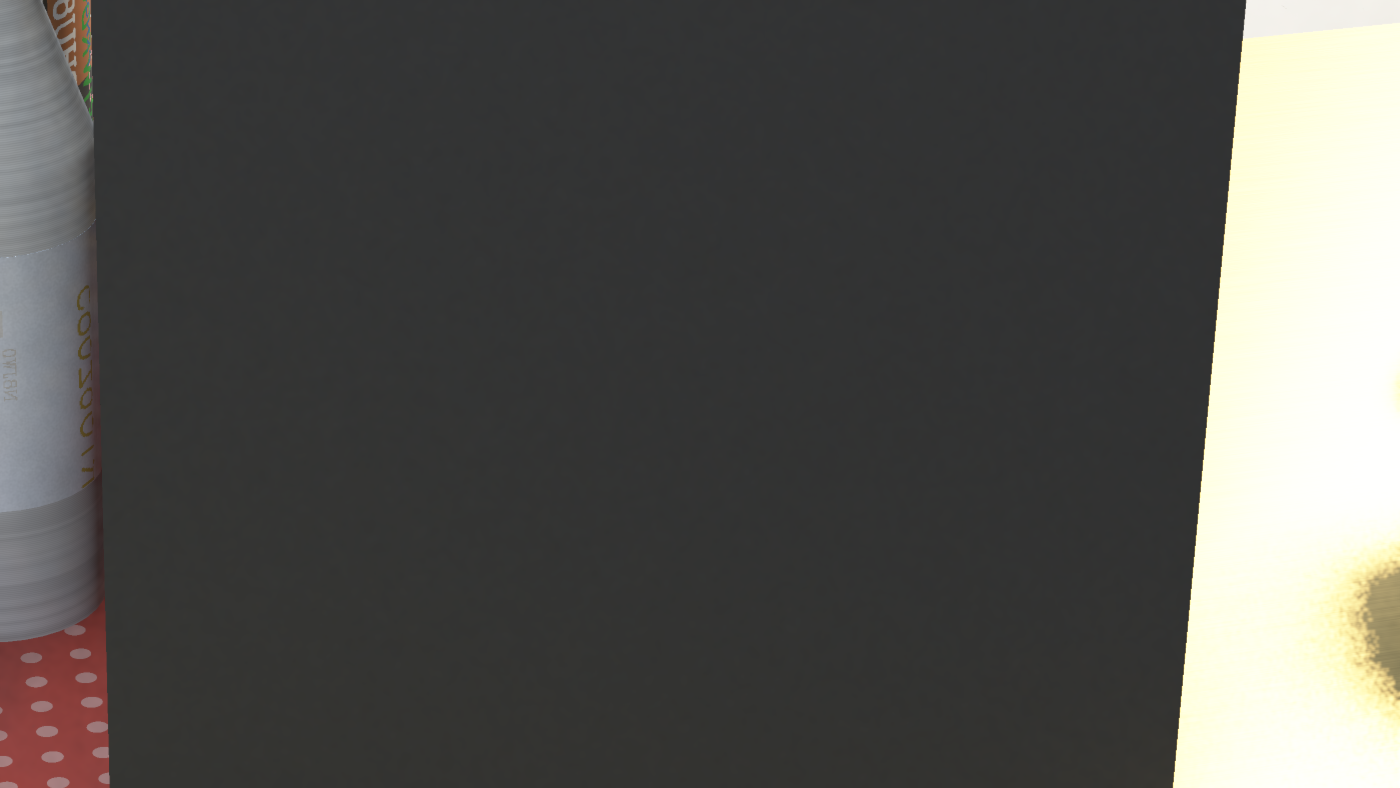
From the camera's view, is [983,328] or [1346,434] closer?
[983,328]

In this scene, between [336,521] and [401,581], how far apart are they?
2.3 centimetres

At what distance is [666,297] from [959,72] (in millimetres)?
91

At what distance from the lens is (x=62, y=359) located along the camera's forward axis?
124.2cm

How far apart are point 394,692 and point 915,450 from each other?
0.15 metres

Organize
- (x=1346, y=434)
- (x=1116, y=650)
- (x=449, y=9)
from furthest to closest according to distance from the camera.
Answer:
(x=1346, y=434), (x=1116, y=650), (x=449, y=9)

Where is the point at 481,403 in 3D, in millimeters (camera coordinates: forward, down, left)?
(1138, 2, 53)

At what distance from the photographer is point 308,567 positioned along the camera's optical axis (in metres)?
1.16

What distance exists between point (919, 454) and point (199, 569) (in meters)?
0.18

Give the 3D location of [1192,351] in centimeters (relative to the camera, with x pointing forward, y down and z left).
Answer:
(113.9, -1.0, -12.1)

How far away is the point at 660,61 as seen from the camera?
110.0 cm

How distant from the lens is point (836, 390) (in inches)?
44.89

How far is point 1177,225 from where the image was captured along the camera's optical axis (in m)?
1.12

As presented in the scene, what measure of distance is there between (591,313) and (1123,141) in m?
0.14

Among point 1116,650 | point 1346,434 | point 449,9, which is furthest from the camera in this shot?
point 1346,434

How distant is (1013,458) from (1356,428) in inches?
11.72

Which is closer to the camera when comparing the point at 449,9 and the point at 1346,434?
the point at 449,9

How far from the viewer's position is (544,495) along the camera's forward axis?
115.0 cm

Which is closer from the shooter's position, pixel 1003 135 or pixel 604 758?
pixel 1003 135

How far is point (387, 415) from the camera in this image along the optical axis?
3.736 ft

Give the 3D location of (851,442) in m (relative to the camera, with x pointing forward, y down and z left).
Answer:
(1.147, 0.012, -0.037)

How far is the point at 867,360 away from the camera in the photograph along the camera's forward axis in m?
1.14

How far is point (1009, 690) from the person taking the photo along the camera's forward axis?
1.18 m
